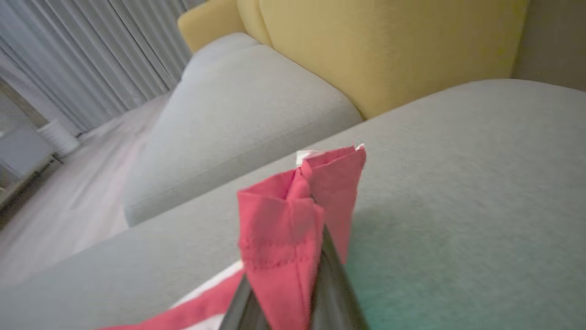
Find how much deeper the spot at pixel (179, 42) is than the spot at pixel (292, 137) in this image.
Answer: 2372 mm.
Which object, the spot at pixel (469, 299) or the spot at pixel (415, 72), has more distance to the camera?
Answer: The spot at pixel (415, 72).
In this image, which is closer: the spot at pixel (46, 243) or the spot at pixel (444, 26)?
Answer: The spot at pixel (444, 26).
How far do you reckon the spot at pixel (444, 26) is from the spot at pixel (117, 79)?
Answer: 3738 mm.
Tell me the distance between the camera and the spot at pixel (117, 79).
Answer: 2866 mm.
